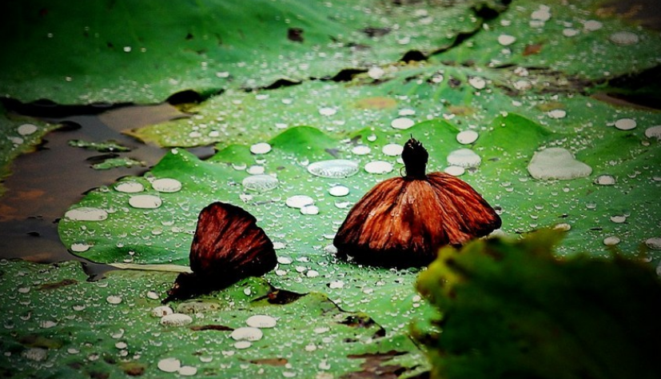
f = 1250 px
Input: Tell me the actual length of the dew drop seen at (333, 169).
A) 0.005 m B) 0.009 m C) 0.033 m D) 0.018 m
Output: C) 0.033 m
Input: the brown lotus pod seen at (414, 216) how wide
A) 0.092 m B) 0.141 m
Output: A) 0.092 m
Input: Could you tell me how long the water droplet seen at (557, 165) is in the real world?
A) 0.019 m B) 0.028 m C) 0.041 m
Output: C) 0.041 m
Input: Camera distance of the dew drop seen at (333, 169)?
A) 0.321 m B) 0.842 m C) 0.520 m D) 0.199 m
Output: B) 0.842 m
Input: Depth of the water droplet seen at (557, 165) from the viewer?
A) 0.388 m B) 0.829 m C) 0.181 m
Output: B) 0.829 m
